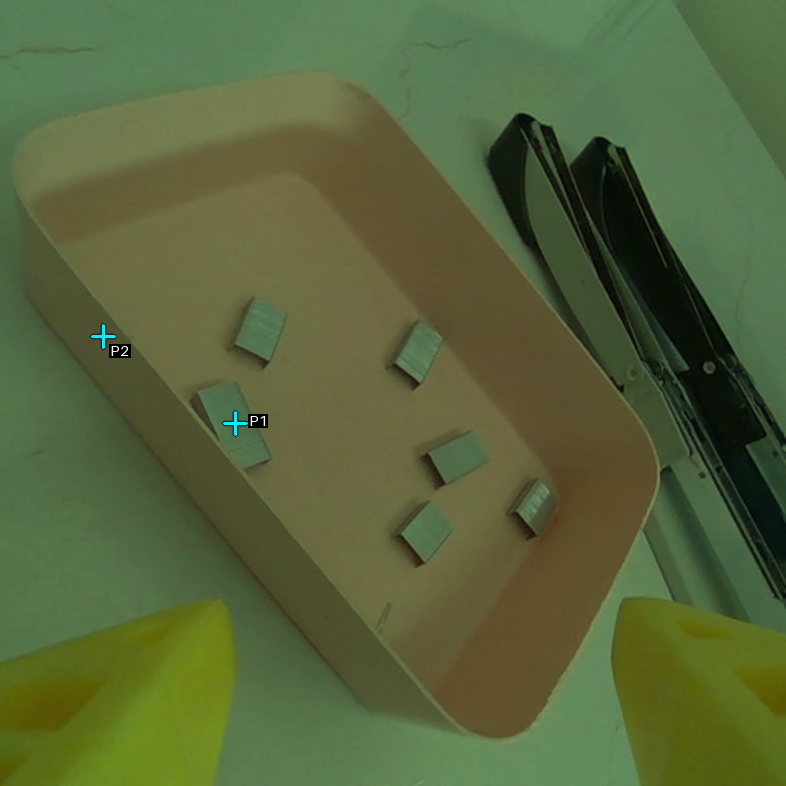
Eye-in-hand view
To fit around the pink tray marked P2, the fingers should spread 18.1cm.
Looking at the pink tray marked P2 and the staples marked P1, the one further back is the staples.
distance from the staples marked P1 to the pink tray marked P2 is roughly 4.7cm
